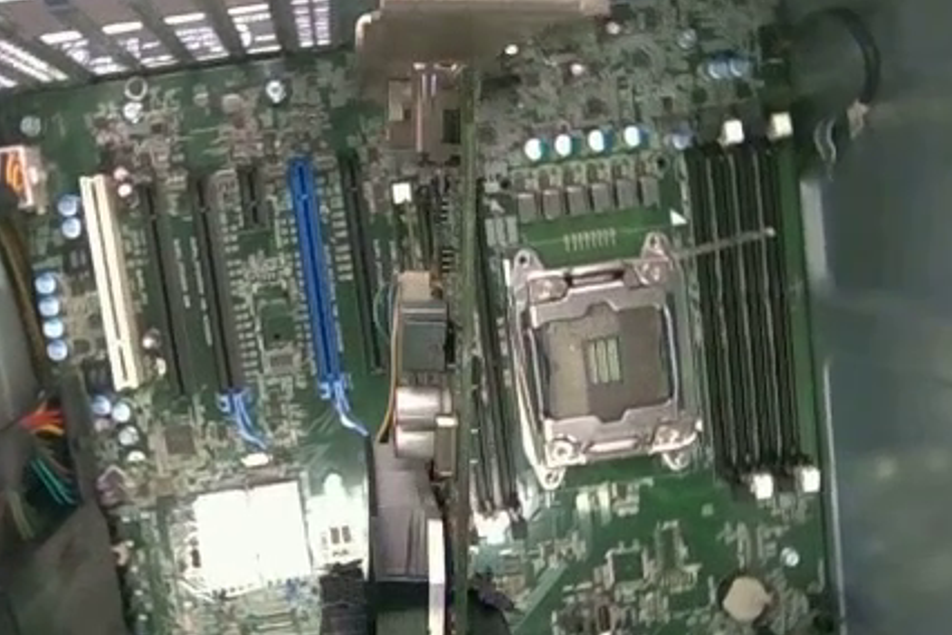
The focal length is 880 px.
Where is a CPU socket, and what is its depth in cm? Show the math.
Pixel: (602, 343)
Opposite edges: (591, 265), (614, 458)
Size in pixels = sqrt((614 - 591)**2 + (458 - 265)**2) = 194 px
Actual size ~ 8.3 cm
Depth = focal length * actual size / size in pixels = 880 * 8.3 / 194 = 37.6 cm
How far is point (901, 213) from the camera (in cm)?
30.5
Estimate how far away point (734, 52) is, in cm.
36.1
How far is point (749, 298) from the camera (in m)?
0.37
